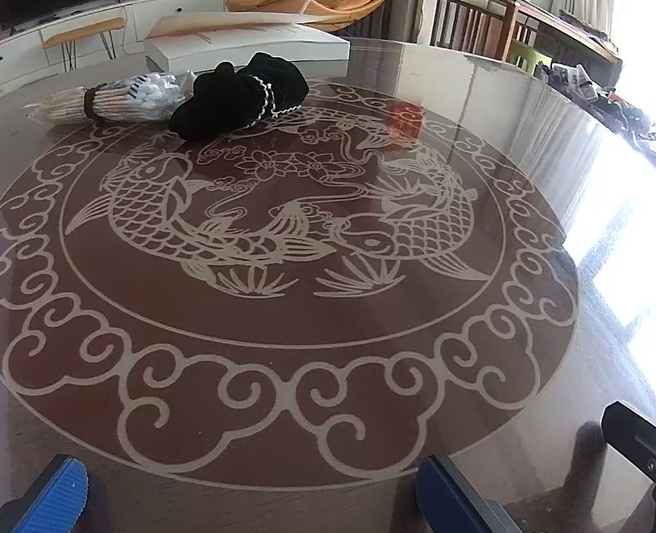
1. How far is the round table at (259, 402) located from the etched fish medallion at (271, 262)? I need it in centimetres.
Somewhere around 6.4 centimetres.
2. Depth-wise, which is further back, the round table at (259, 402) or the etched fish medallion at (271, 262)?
the etched fish medallion
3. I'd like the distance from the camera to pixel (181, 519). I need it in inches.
It's 3.5 inches away.
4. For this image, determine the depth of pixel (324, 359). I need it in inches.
Roughly 5.4 inches from the viewpoint.
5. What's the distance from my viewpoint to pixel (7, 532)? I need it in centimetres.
I'd say 4.7 centimetres.
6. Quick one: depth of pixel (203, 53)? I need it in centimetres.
It's roughly 33.7 centimetres from the lens.
